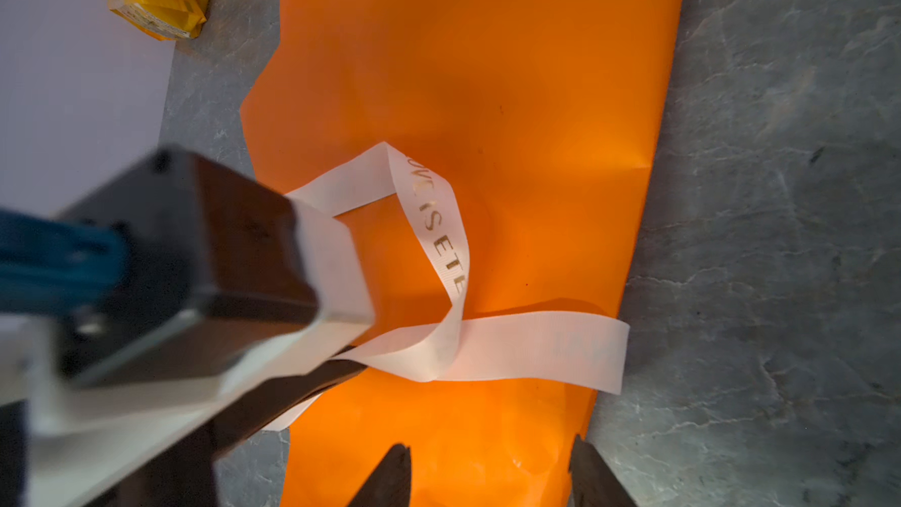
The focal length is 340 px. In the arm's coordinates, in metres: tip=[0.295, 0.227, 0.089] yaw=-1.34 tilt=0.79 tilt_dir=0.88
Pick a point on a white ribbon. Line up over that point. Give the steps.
White ribbon: at (525, 344)
Spot straight below the gripper: (552, 417)
Offset right in the picture ~ -0.010 m
Offset up in the picture ~ 0.027 m
Picture right, in the arm's axes = (cos(yaw), sin(yaw)) = (cos(-1.34), sin(-1.34)) = (0.229, -0.973)
Picture up, in the arm's axes = (-sin(yaw), cos(yaw)) = (0.973, 0.229)
Move = offset right * picture right + offset up * picture up = -0.010 * (0.229, -0.973) + 0.027 * (0.973, 0.229) = (0.024, 0.016) m
Goal = tip + move = (0.295, 0.227) + (0.024, 0.016) = (0.319, 0.243) m
Distance to move = sqrt(0.024**2 + 0.016**2) = 0.029 m
Lined up already (within 0.02 m)? 0.029 >= 0.02, so no
